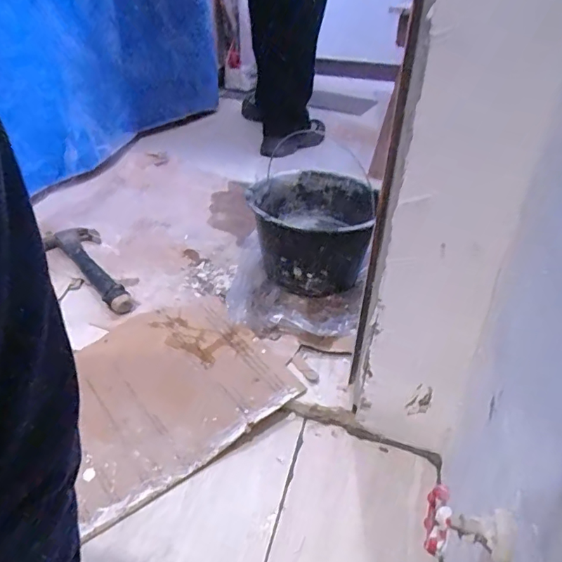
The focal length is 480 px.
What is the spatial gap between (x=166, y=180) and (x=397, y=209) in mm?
1088

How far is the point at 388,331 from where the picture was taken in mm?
621

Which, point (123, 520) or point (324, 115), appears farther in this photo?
point (324, 115)

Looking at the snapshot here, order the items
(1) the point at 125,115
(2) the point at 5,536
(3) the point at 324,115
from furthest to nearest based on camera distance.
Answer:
(3) the point at 324,115 → (1) the point at 125,115 → (2) the point at 5,536

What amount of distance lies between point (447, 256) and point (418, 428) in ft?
0.847

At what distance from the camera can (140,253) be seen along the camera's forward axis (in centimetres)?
106.0

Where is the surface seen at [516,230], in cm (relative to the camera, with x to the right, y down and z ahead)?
(24.7, -5.3, 50.3)

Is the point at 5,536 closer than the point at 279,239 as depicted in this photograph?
Yes

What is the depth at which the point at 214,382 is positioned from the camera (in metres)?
0.733

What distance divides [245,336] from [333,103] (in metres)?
1.611

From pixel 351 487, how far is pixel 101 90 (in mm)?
1394

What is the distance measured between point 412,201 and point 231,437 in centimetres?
40.6

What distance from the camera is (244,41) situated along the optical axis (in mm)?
2089

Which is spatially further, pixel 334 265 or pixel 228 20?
pixel 228 20

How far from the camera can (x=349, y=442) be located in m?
0.708

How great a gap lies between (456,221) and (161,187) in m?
1.080

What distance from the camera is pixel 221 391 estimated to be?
724 millimetres

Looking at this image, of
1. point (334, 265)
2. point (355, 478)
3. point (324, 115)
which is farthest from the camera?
point (324, 115)

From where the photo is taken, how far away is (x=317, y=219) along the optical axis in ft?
3.448

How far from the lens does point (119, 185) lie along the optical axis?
1.321m

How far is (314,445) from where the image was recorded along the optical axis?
2.305ft

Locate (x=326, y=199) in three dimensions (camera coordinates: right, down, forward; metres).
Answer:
(0.097, -0.175, 1.031)

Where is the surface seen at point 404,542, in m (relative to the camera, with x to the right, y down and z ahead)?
(0.149, 0.317, 0.582)
